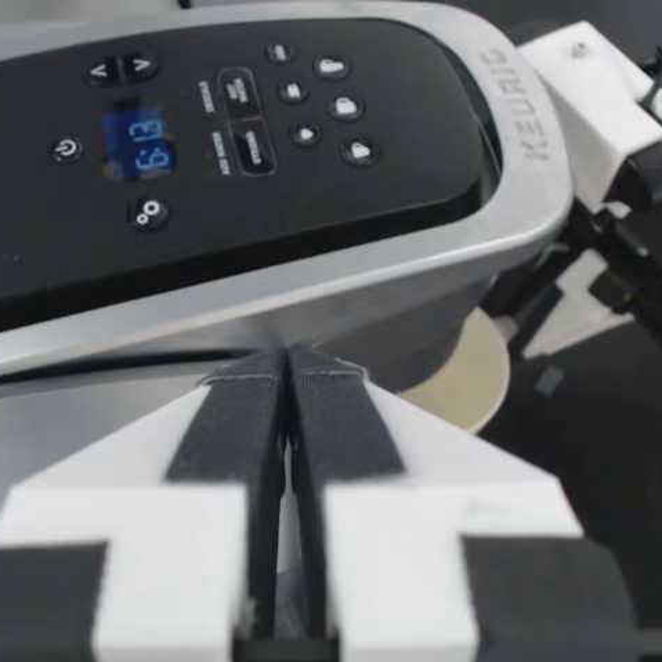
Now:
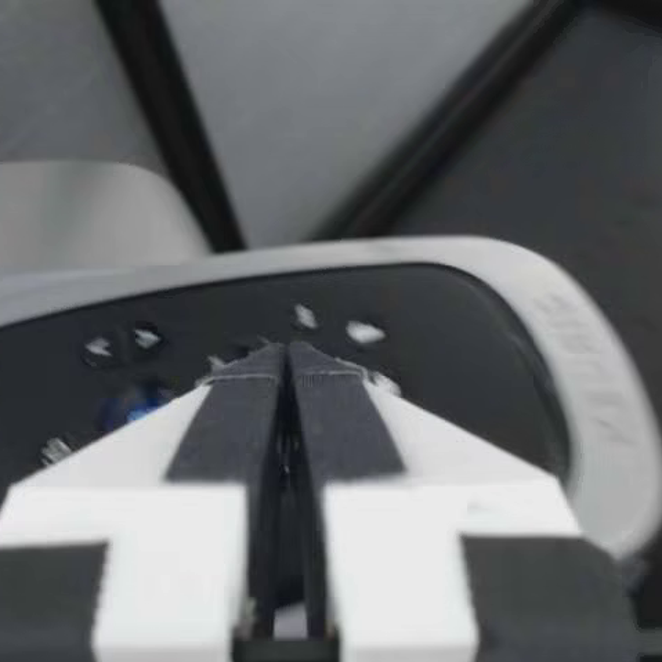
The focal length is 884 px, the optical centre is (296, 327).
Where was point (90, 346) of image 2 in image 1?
[92, 70]
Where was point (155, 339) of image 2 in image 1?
[148, 64]
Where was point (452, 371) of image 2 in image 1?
[405, 97]
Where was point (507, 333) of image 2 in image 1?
[453, 74]
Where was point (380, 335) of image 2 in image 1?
[344, 68]
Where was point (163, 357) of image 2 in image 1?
[156, 78]
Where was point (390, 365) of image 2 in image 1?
[354, 92]
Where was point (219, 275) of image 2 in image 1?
[203, 22]
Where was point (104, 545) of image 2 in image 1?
on the gripper
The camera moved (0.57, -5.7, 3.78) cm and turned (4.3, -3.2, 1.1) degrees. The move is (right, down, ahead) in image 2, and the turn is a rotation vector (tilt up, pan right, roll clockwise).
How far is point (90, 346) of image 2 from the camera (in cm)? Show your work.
Same point in image 1: (92, 70)
Lens distortion: small
Without the rotation = (92, 70) rotated by (-4.3, 3.2, -1.1) degrees = (143, 146)
Shift in y = 146 - 346 = -200 px
Pixels from centre = 146 - 327 = -181 px
Depth = (focal length · move down - pixels from centre · move ahead) / shift = (884 · (-5.7) - (-181) · 3.78) / (-200) = (-5038.8 - (-684.18)) / (-200) = -4354.62 / (-200) = 21.8 cm
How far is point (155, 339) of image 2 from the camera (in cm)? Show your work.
Same point in image 1: (148, 64)
Lens distortion: small
Without the rotation = (148, 64) rotated by (-4.3, 3.2, -1.1) degrees = (196, 139)
Shift in y = 139 - 339 = -200 px
Pixels from centre = 139 - 327 = -188 px
Depth = (focal length · move down - pixels from centre · move ahead) / shift = (884 · (-5.7) - (-188) · 3.78) / (-200) = (-5038.8 - (-710.64)) / (-200) = -4328.16 / (-200) = 21.6 cm
